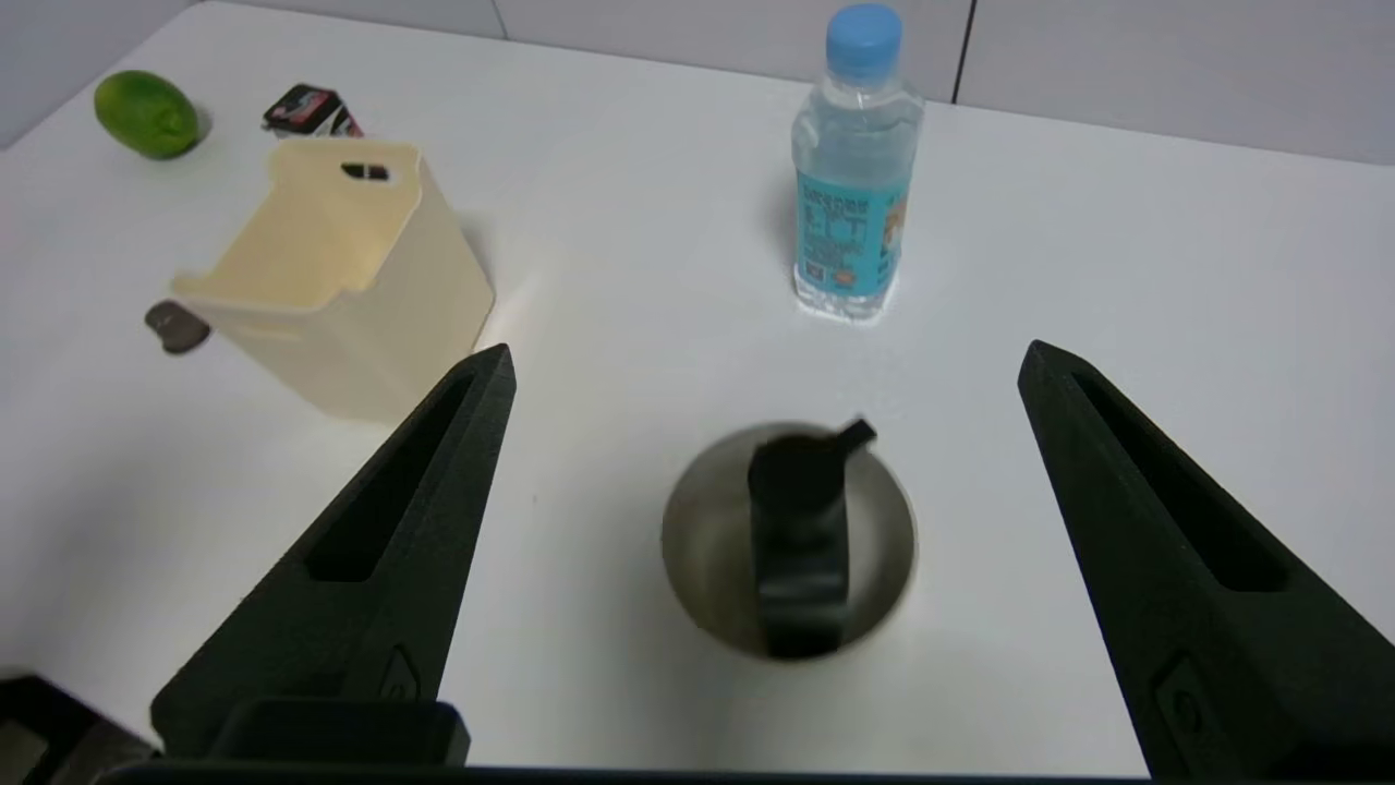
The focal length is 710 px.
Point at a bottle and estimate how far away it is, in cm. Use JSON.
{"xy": [854, 134], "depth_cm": 33.5}
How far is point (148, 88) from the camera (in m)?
0.591
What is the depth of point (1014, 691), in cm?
32.2
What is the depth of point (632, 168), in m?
0.564
